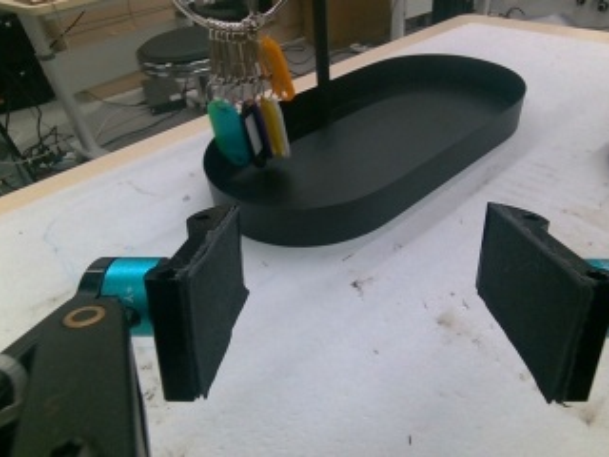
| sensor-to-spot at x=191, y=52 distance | 1.033 m. |
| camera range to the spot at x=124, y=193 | 0.333 m. |
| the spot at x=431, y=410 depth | 0.172 m. |
